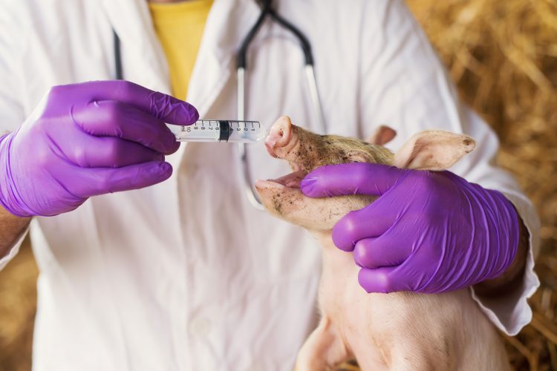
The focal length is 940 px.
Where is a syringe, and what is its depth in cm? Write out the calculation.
Pixel: (220, 131)
Edge pixels: (172, 131), (266, 131)
Size in the image = 266 - 172 = 94 px
Actual size ≈ 7.4 cm
Depth = focal length * actual size / size in the image = 940 * 7.4 / 94 = 74.0 cm
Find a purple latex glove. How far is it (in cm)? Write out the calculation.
Pixel: (419, 227)
Edge pixels: (301, 190), (515, 252)
Size in the image = sqrt((515 - 301)^2 + (252 - 190)^2) = 223 px
Actual size ≈ 17.1 cm
Depth = focal length * actual size / size in the image = 940 * 17.1 / 223 = 72.1 cm
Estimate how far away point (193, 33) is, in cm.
87.7
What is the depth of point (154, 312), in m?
0.85
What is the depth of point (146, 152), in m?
0.72
